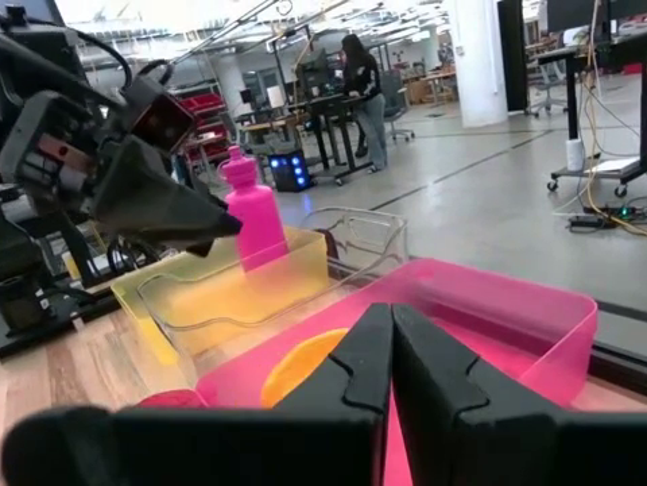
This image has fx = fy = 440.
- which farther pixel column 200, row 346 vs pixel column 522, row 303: pixel column 200, row 346
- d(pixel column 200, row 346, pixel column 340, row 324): 20.1 cm
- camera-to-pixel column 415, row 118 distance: 668.0 cm
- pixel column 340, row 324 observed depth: 40.5 cm
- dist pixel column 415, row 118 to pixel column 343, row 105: 226.9 cm
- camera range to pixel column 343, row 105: 481.0 cm
